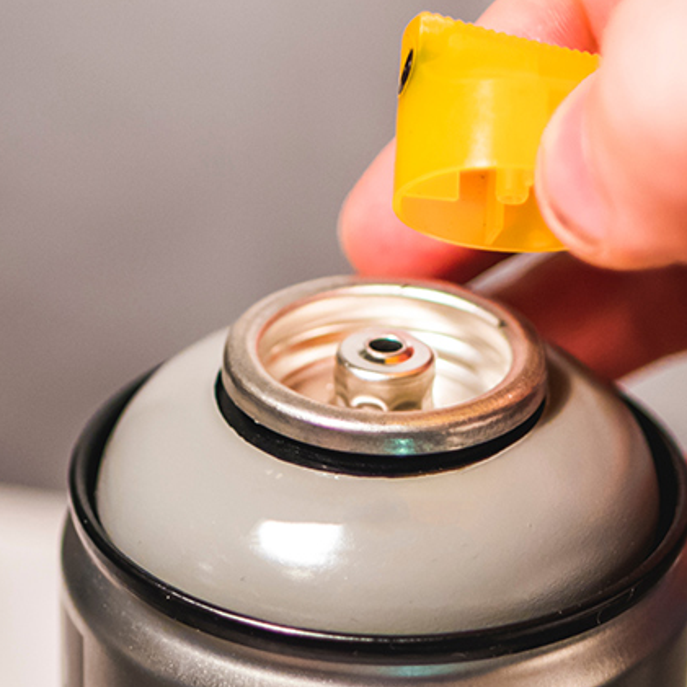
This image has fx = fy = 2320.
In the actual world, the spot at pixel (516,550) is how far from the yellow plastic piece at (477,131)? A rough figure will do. It comes to 4 cm.
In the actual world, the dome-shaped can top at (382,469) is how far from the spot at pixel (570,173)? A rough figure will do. It comes to 3 cm.
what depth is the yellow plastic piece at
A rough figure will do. It's about 23 cm away.
